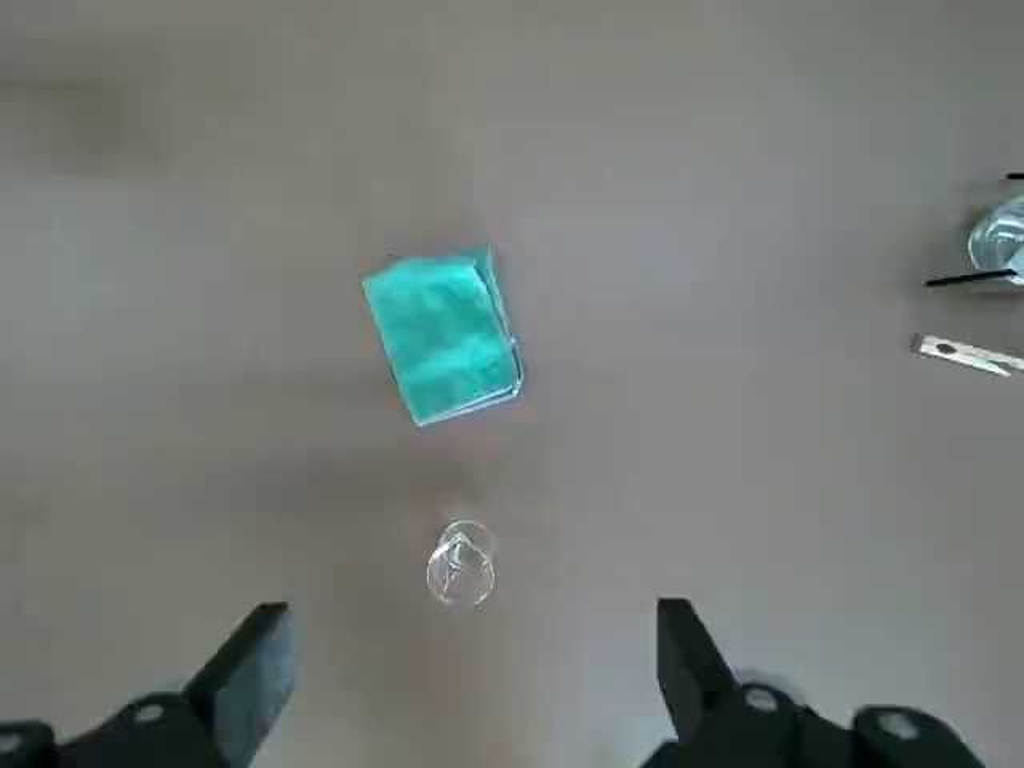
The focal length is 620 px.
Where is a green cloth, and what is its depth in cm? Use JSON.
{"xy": [444, 336], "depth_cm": 57.0}
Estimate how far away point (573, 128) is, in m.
0.56
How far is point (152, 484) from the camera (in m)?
0.61
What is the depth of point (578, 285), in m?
0.58
